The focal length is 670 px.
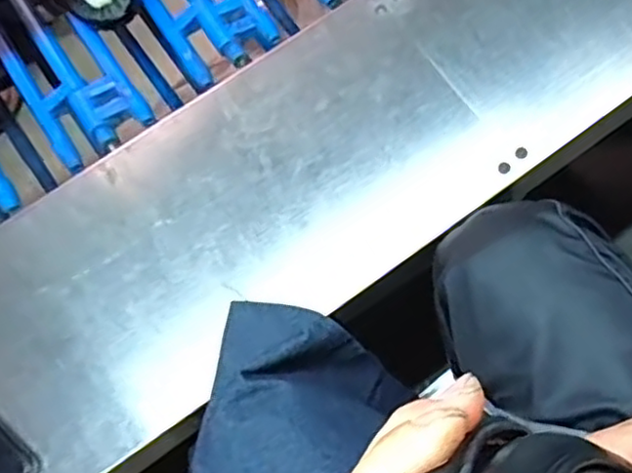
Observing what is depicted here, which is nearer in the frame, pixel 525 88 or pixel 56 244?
pixel 525 88

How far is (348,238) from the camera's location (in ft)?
1.829

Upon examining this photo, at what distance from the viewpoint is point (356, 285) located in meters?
0.548

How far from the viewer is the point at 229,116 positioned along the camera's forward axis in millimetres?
615

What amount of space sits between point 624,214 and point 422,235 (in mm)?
1042

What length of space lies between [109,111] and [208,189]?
0.161 metres

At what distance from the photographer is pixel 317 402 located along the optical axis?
0.533 metres

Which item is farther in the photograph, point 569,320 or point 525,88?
point 525,88

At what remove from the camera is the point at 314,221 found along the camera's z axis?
1.865 ft

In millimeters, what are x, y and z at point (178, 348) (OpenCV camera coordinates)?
(-103, 89, 567)

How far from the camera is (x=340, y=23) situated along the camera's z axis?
2.038ft

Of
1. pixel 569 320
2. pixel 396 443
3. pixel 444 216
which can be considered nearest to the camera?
pixel 396 443

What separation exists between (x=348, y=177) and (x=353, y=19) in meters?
0.157

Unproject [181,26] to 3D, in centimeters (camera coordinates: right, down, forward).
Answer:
(-12.8, -21.0, 72.1)

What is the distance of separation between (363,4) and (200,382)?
1.177 feet

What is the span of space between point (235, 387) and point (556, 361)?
0.232 metres

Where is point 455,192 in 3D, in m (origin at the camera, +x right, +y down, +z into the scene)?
(0.117, -0.037, 0.549)

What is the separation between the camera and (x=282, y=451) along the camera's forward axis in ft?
1.637

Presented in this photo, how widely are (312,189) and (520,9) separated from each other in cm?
24.8

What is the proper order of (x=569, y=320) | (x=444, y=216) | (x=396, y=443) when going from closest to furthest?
(x=396, y=443), (x=569, y=320), (x=444, y=216)

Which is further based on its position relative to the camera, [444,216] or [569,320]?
[444,216]

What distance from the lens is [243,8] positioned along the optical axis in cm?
69.3

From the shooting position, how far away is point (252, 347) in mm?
527
